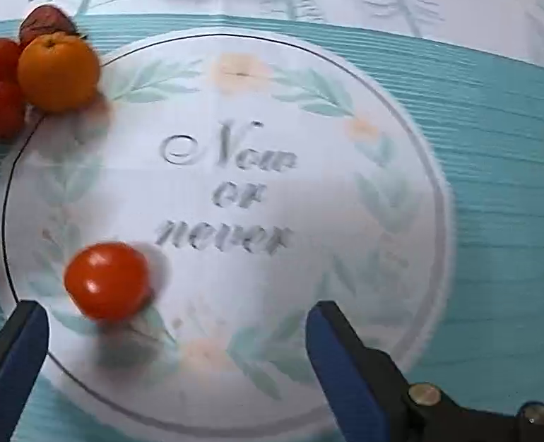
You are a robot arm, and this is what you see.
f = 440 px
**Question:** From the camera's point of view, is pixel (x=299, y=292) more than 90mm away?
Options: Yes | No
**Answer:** Yes

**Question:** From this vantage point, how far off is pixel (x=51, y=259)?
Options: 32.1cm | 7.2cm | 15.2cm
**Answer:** 15.2cm

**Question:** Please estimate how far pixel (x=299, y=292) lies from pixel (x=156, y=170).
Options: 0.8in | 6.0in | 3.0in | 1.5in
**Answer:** 3.0in

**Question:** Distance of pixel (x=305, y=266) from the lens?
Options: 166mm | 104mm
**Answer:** 166mm

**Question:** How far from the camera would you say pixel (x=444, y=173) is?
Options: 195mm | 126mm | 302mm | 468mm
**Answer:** 195mm

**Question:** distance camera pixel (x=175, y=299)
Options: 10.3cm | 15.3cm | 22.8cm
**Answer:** 15.3cm

